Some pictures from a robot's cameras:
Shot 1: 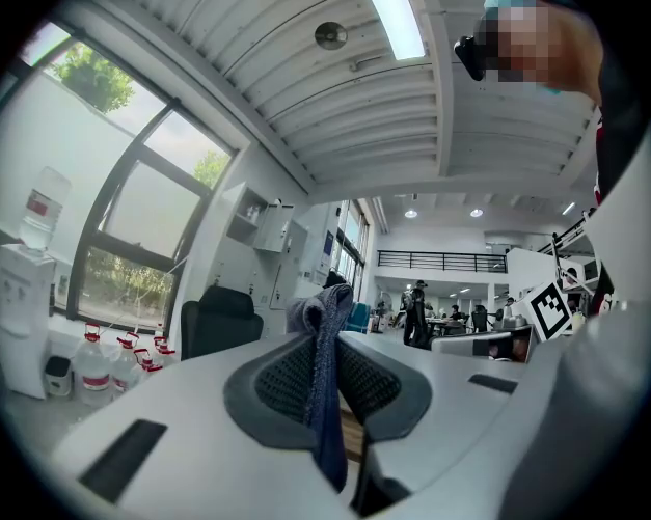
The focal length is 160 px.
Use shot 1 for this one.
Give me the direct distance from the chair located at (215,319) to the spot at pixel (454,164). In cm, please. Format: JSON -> {"estimate_cm": 291.4}
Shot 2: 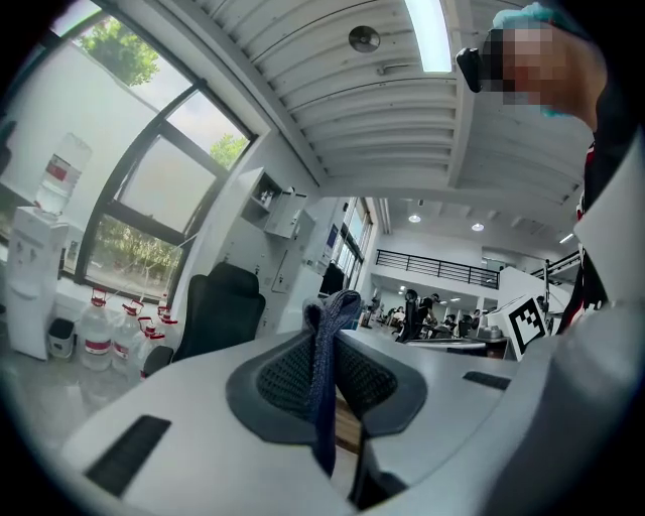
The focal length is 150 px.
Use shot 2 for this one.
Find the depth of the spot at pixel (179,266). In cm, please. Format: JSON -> {"estimate_cm": 121.3}
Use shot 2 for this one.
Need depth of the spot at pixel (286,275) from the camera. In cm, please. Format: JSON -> {"estimate_cm": 158.8}
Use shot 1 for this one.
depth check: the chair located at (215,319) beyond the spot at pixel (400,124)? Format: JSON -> {"estimate": false}
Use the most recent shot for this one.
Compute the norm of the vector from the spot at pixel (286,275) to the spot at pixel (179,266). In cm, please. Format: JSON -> {"estimate_cm": 111.5}
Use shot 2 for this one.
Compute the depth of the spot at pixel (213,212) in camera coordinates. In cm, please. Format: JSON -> {"estimate_cm": 130.8}
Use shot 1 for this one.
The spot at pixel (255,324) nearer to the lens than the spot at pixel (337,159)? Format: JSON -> {"estimate": true}
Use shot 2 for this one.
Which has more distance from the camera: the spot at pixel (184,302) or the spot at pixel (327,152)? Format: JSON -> {"estimate": "spot at pixel (327,152)"}
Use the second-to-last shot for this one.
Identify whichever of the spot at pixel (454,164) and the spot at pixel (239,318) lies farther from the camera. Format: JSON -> {"estimate": "spot at pixel (454,164)"}
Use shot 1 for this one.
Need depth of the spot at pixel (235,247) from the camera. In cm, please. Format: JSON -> {"estimate_cm": 106.2}
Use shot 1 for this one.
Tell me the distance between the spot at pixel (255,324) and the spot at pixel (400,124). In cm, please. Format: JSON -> {"estimate_cm": 234.5}
